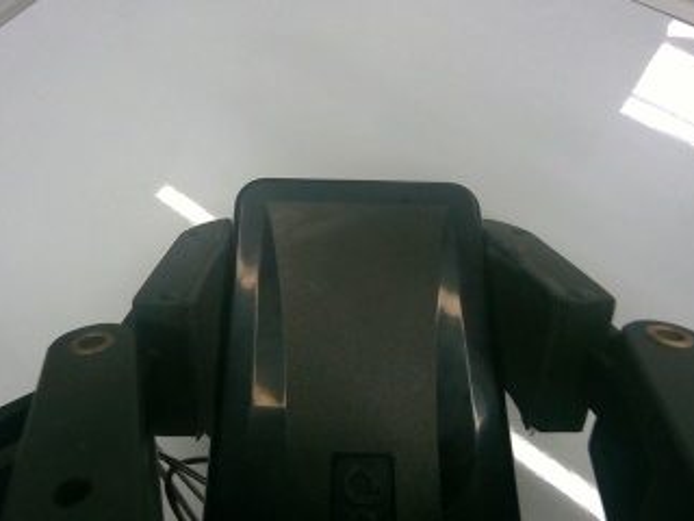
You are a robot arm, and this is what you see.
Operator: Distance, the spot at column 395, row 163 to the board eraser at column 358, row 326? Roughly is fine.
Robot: about 7 cm
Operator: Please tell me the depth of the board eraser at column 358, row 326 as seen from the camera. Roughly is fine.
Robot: about 8 cm
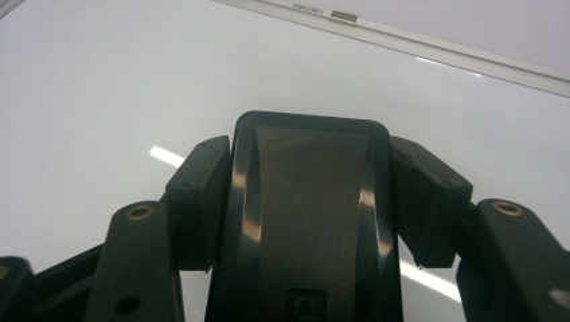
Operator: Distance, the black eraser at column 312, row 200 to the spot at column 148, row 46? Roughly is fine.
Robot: about 18 cm
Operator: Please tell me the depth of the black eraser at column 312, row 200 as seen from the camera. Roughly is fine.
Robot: about 8 cm
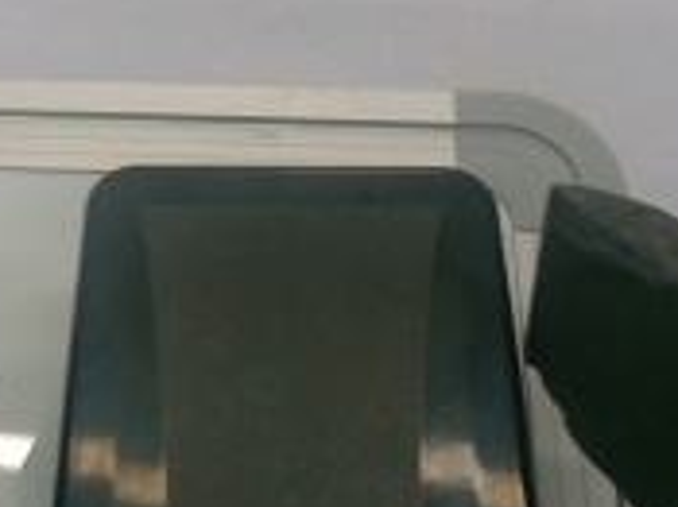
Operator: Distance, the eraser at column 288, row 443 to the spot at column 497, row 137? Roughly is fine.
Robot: about 7 cm
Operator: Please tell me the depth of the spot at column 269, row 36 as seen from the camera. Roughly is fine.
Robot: about 16 cm
